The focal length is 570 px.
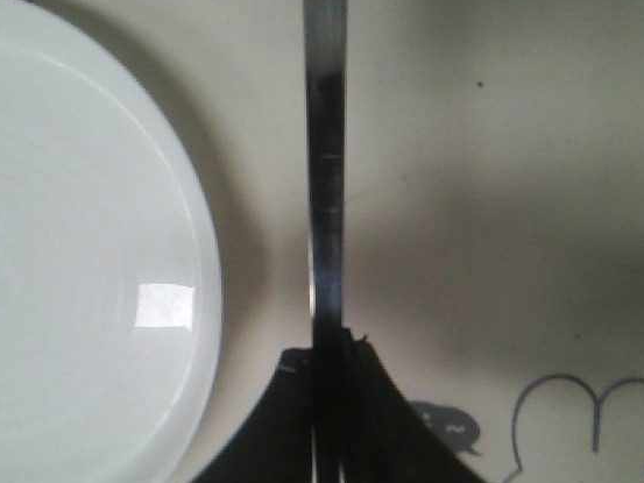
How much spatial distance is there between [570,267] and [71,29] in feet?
0.532

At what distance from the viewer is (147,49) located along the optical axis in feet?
0.603

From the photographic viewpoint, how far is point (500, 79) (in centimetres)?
17.2

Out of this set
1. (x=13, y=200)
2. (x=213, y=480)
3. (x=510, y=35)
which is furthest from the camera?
(x=13, y=200)

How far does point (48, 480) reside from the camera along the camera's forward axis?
200 millimetres

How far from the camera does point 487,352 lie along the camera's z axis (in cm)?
18.0

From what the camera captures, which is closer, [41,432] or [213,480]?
[213,480]

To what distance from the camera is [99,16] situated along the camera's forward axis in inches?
7.28

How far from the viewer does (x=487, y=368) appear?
0.181 metres

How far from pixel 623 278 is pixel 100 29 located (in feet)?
0.591

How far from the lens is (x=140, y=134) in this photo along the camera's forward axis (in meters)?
0.173

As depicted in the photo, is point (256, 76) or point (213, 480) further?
point (256, 76)

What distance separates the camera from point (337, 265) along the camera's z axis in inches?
3.89

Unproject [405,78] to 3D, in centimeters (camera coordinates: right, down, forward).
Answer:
(2.6, -5.0, 17.6)

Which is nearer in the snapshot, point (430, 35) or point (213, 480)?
point (213, 480)

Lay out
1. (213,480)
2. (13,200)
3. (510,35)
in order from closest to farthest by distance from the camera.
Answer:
1. (213,480)
2. (510,35)
3. (13,200)

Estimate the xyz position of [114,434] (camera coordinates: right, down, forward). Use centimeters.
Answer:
(-7.0, 6.5, 19.4)

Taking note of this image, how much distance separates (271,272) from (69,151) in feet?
0.254

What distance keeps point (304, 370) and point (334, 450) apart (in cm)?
1.5

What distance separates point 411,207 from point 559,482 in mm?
96

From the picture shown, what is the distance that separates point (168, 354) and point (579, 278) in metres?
0.131

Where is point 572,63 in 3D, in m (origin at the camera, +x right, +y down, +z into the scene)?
(0.073, -0.052, 0.169)

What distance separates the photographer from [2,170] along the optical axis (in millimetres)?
193
